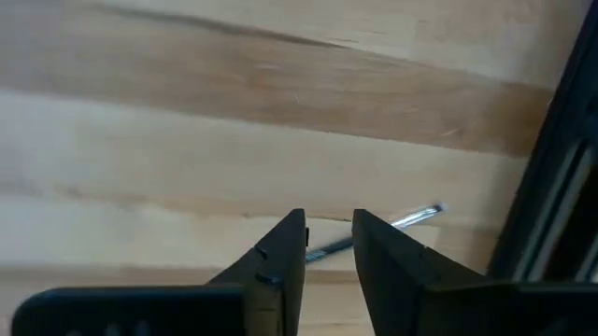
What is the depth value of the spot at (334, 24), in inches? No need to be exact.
6
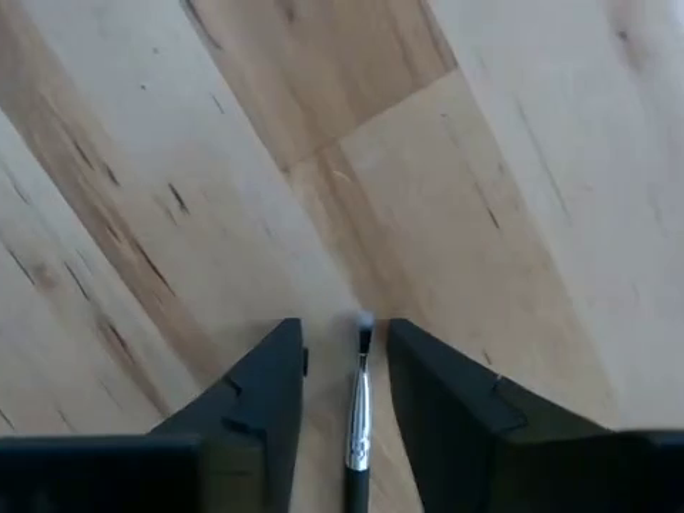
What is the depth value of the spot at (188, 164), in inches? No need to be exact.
4
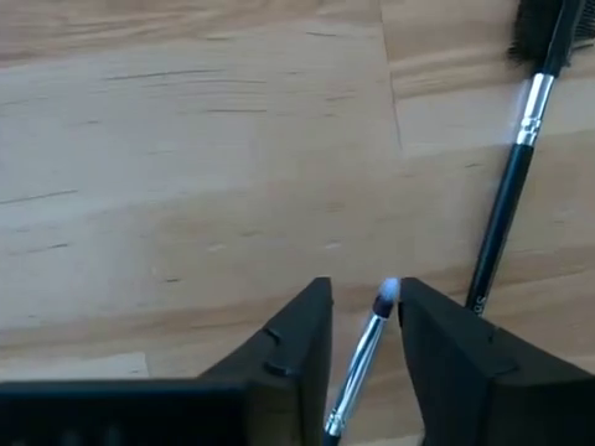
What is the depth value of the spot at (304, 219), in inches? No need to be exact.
5
